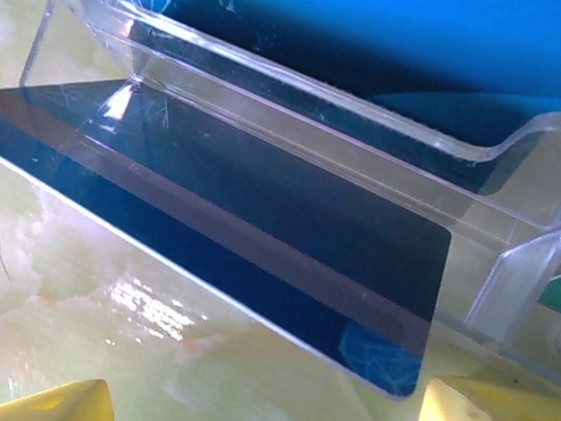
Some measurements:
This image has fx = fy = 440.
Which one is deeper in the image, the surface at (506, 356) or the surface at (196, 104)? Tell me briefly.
The surface at (196, 104) is further away.
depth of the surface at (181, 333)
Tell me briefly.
Around 10.8 centimetres.
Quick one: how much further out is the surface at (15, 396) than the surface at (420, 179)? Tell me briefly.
Depth difference is 2.1 centimetres.
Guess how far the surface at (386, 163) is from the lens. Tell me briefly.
I'd say 9.9 centimetres.
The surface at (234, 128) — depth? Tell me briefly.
About 11.0 centimetres from the camera.
